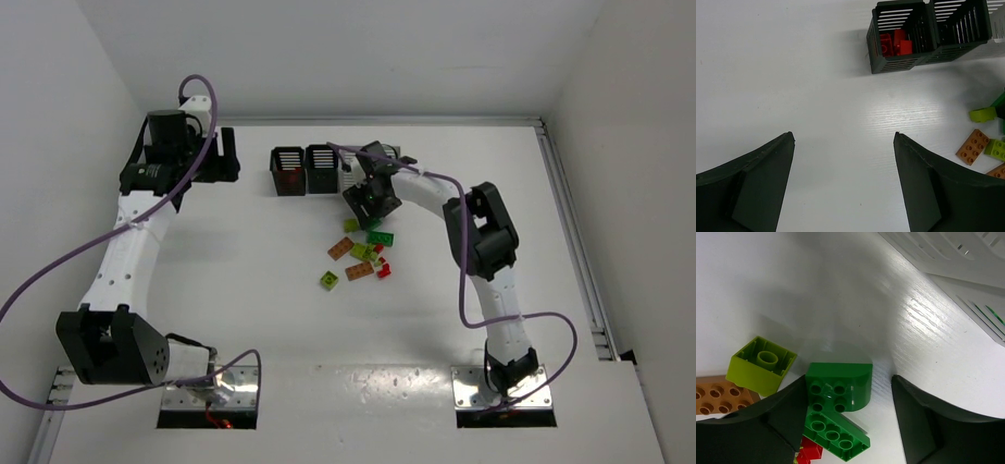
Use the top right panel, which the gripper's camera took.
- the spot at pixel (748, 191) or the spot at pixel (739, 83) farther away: The spot at pixel (739, 83)
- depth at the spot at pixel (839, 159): 16 in
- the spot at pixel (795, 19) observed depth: 16 in
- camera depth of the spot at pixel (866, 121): 16 in
